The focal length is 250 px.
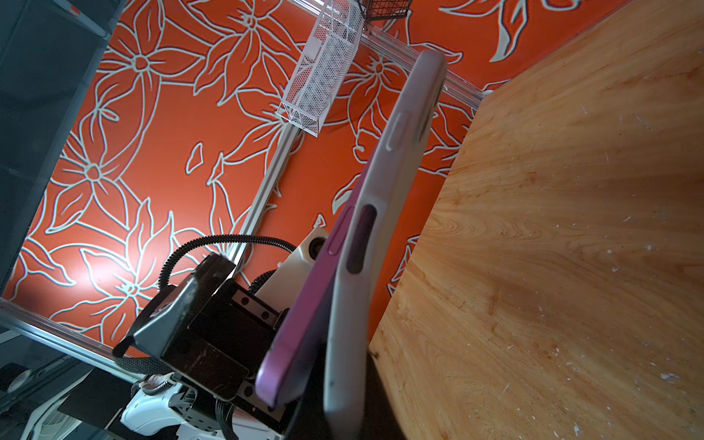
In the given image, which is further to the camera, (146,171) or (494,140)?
(146,171)

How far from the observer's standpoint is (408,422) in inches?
15.10

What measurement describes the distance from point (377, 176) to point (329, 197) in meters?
0.62

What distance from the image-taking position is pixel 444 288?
44.8 cm

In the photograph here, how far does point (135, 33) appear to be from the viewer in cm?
63.7

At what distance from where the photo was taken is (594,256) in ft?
0.79

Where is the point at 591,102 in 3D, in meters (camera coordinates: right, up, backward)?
(0.322, 0.134, -0.320)

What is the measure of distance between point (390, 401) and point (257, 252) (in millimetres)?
447

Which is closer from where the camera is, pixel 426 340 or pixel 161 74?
pixel 426 340

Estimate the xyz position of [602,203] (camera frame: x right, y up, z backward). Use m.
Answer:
(0.267, 0.009, -0.254)

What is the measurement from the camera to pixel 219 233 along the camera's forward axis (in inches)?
26.33

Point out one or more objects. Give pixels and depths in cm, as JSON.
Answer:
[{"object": "matte case", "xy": [396, 152], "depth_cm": 7.7}]

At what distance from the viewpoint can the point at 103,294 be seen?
655 millimetres

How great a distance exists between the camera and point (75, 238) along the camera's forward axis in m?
0.65

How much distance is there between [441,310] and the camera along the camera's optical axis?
429 millimetres

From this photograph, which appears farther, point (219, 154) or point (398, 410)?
point (219, 154)

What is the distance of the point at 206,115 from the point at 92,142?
0.29 metres

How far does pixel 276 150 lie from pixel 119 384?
0.73 metres
